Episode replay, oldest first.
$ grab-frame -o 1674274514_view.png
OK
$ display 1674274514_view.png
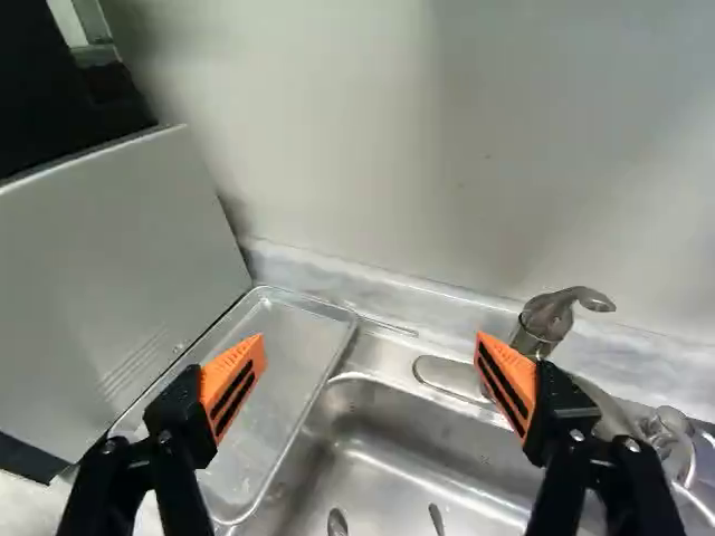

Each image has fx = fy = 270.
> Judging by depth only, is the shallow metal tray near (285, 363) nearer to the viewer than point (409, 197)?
Nope
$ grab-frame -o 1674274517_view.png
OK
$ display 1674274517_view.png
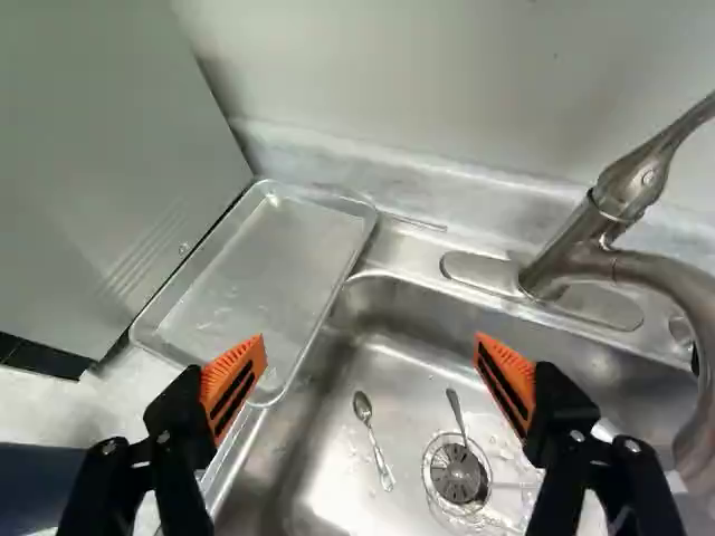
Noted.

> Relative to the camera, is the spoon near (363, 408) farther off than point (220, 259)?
Yep
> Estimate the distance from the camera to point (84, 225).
26.9 centimeters
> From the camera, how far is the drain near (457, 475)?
45.7 centimeters
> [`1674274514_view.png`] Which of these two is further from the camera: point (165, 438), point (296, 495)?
Point (296, 495)
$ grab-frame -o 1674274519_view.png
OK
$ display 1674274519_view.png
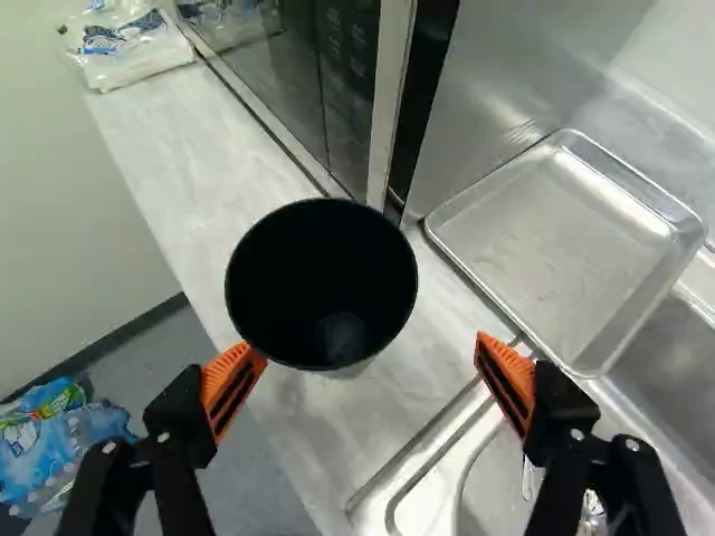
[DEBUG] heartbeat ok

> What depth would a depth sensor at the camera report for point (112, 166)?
63.7 centimeters
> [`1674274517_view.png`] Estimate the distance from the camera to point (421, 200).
42.5 centimeters
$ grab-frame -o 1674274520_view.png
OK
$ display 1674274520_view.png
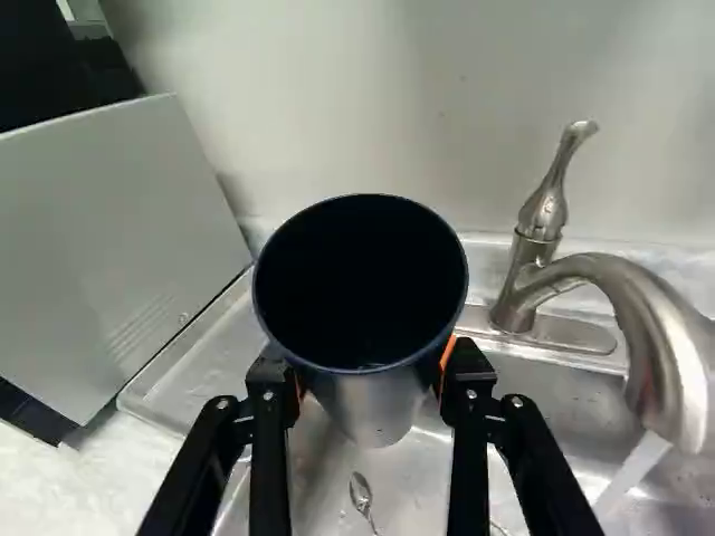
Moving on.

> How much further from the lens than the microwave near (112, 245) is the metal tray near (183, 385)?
5.6 centimeters
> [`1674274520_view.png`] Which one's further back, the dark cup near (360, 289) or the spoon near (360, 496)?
The spoon
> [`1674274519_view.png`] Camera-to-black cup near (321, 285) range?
22.2 centimeters
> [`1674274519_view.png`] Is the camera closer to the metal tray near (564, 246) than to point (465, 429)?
Nope
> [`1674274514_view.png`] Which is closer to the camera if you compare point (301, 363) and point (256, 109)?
Point (256, 109)
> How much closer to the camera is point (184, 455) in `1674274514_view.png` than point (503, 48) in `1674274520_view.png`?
19.4 centimeters
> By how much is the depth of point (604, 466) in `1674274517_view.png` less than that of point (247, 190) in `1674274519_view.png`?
26.3 centimeters
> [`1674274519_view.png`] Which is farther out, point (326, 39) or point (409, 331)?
Point (409, 331)
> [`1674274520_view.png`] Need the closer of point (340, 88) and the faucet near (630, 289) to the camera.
The faucet near (630, 289)
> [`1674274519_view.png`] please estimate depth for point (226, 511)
88.4 centimeters
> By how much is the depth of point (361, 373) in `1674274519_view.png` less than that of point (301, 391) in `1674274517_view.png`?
15.6 centimeters
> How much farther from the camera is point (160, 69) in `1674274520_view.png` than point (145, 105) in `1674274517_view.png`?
13.4 centimeters
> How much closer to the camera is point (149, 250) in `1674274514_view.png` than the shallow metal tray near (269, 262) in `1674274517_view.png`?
7.7 centimeters
